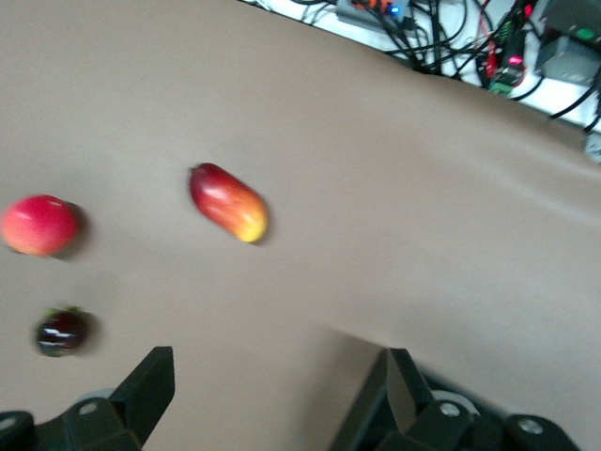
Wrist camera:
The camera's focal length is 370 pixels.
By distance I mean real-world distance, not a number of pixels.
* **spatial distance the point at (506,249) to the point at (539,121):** 7.2 in
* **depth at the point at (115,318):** 19.8 in
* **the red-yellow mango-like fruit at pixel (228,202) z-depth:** 17.8 in
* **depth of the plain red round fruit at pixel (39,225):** 17.7 in
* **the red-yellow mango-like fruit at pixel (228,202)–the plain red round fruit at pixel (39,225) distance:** 9.3 in
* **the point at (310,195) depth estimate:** 19.9 in
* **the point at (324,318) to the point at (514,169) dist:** 13.1 in
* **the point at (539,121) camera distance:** 19.7 in
